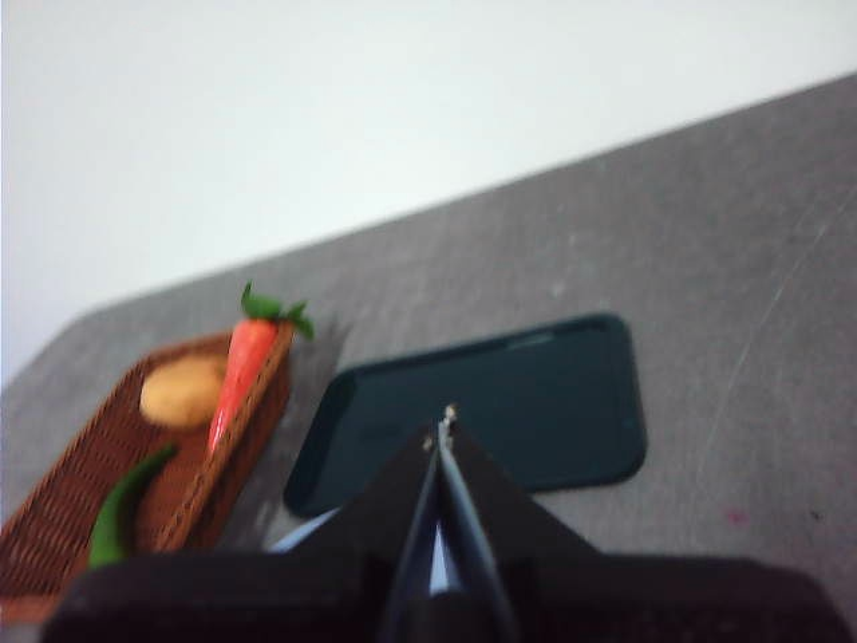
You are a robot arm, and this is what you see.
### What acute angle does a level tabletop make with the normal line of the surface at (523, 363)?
89 degrees

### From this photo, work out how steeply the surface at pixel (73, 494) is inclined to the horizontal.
68 degrees

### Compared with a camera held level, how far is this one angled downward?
32 degrees

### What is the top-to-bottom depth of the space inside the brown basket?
5.3 centimeters

